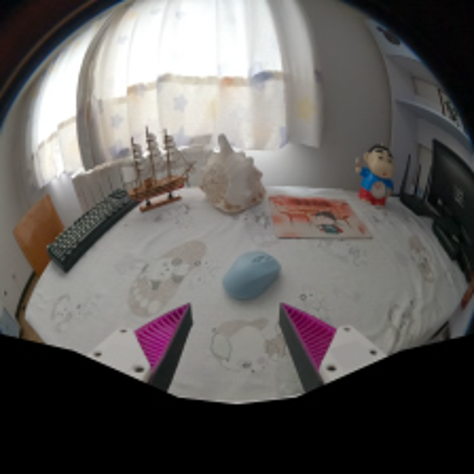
From where the camera stands, is the doll at (375, 187) or the pale blue mouse at (252, 271) closer?
Options: the doll | the pale blue mouse

the pale blue mouse

Would you mind estimating how wide the pale blue mouse at (252, 271) is?
Options: 8.6 cm | 13.4 cm | 5.5 cm | 3.5 cm

8.6 cm

In the actual world, the doll at (375, 187) is how far from the pale blue mouse at (252, 271)?
Options: 53.3 cm | 26.6 cm

53.3 cm

